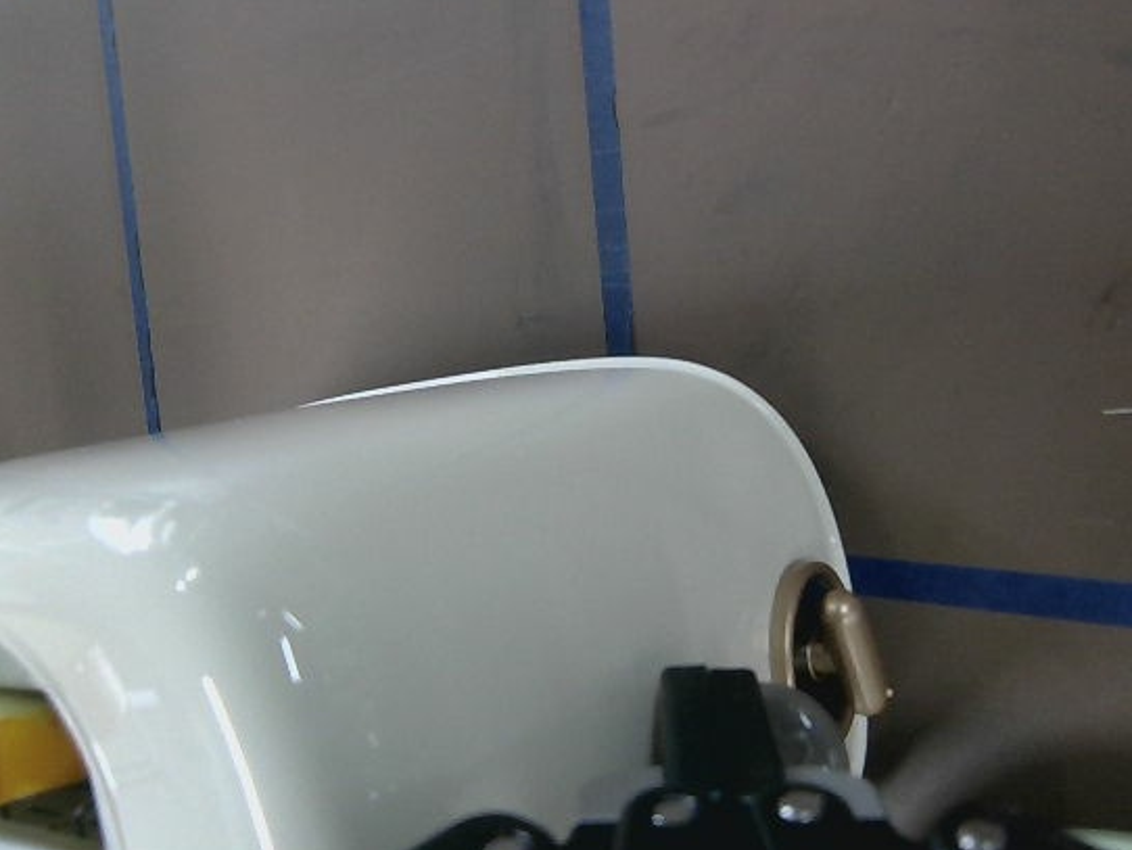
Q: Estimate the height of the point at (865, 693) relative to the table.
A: Its height is 3.8 cm.
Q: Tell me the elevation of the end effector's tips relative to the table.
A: The tips are 9.3 cm up.
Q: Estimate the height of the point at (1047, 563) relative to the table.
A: It's 0.0 cm up.
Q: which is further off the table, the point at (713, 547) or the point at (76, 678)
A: The point at (76, 678) is higher.
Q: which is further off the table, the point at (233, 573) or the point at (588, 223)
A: It's the point at (233, 573).
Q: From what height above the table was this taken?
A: The camera is at 22.4 cm.
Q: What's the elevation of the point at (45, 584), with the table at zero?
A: Its height is 16.6 cm.
